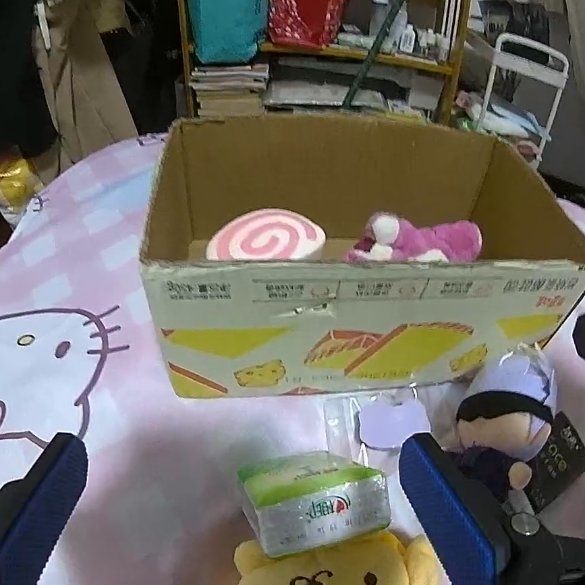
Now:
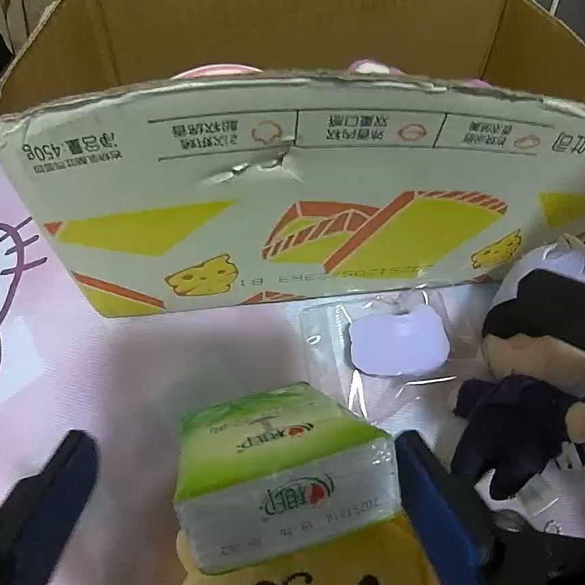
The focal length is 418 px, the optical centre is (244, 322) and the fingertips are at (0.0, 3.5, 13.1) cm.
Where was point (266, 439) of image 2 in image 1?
[309, 475]
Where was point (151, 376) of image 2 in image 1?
[214, 441]
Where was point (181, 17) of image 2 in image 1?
[245, 162]
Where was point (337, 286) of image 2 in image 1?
[352, 384]
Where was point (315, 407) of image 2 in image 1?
[338, 461]
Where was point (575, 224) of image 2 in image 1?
[529, 336]
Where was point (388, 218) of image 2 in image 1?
[389, 340]
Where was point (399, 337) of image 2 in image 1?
[395, 421]
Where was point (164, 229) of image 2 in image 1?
[241, 341]
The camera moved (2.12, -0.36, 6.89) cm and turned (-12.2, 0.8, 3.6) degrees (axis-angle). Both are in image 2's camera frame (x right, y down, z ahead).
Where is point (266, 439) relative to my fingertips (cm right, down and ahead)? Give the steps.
In image 1: (309, 475)
Lens distortion: too large to triangulate
Estimated depth ≈ 10.0 cm
Right of the camera = (x - centre x) × depth / focal length = (266 - 244) × 10.0 / 418 = 0.5 cm
Down from the camera = (y - centre y) × depth / focal length = (439 - 322) × 10.0 / 418 = 2.8 cm
From the fingertips = (right, down, depth) - fingertips = (0.5, 2.8, 10.0) - (0.0, 3.5, 13.1) = (0.5, -0.7, -3.1) cm
If I closed now, would that point be between the fingertips? maybe
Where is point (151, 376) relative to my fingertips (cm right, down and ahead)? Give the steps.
In image 1: (214, 441)
Lens distortion: small
With the camera's turn undone = (214, 441) rotated by (12.2, -0.8, -3.6) degrees = (214, 351)
Shift in x = 214 - 151 = 63 px
Pixels from centre = 214 - 244 = -30 px
Depth = (focal length × move right - pixels from centre × move ahead) / shift = (418 × 2.12 - (-30) × 6.89) / 63 = (886.16 - (-206.7)) / 63 = 1092.86 / 63 = 17.3 cm
Right of the camera = (x - centre x) × depth / focal length = (151 - 244) × 17.3 / 418 = -3.8 cm
Down from the camera = (y - centre y) × depth / focal length = (376 - 322) × 17.3 / 418 = 2.2 cm
From the fingertips = (right, down, depth) - fingertips = (-3.8, 2.2, 17.3) - (0.0, 3.5, 13.1) = (-3.8, -1.3, 4.2) cm
If I closed now, would that point be between the fingertips? no
